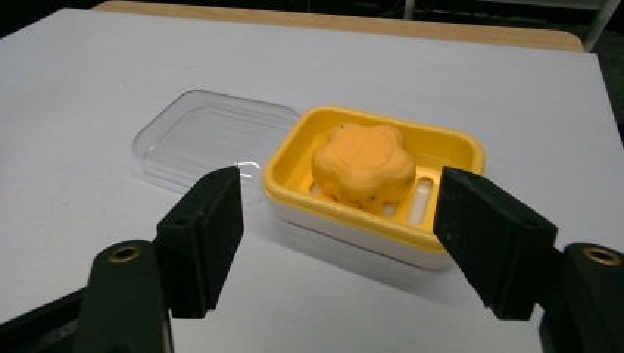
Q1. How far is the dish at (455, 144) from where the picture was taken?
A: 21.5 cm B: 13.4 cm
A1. A

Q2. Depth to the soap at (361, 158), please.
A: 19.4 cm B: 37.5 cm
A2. A

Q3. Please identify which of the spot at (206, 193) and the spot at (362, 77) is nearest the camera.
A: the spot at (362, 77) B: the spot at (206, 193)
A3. B

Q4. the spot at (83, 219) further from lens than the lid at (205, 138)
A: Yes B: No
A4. B

